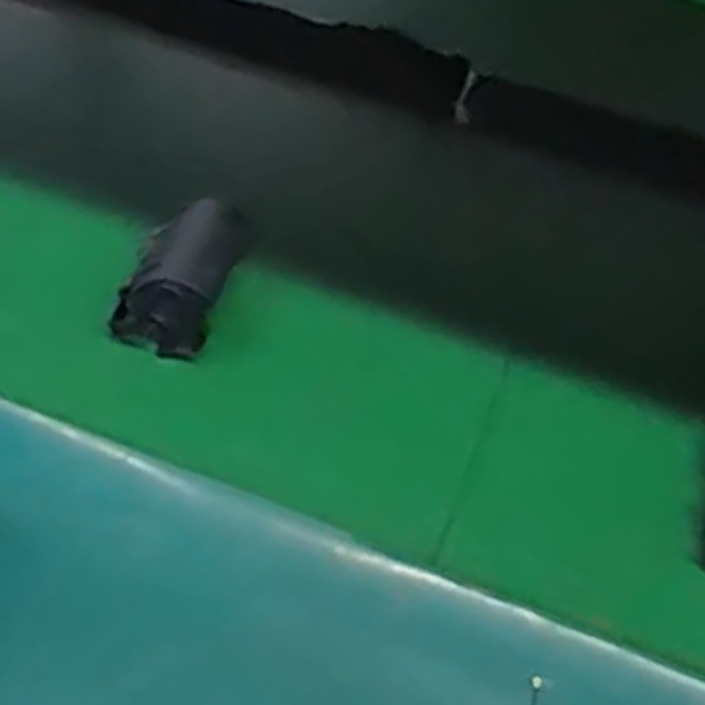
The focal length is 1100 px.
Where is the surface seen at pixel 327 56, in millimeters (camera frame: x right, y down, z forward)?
(-17, -182, 687)

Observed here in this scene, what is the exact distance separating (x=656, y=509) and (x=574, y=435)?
47mm

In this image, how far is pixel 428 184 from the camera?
67.6 cm

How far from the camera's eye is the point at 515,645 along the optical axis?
41.7 centimetres

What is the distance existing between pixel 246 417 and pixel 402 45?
285 mm

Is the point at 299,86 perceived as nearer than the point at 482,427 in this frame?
No

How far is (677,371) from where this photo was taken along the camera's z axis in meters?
0.653

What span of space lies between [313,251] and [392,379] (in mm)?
214

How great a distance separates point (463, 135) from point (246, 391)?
24.6 cm

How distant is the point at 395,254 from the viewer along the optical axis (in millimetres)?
687

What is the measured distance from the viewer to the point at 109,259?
0.519 metres

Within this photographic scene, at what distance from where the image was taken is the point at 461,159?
26.23 inches

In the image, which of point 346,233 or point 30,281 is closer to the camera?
point 30,281

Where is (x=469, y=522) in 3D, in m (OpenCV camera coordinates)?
(0.050, 0.073, 0.478)

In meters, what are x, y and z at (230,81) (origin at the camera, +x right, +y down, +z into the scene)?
(-0.079, -0.173, 0.708)

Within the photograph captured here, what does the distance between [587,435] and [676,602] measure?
0.082 meters

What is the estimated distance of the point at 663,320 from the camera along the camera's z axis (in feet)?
2.157

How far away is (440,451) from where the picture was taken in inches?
19.52

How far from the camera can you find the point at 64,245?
1.701ft

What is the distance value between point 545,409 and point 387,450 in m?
0.075
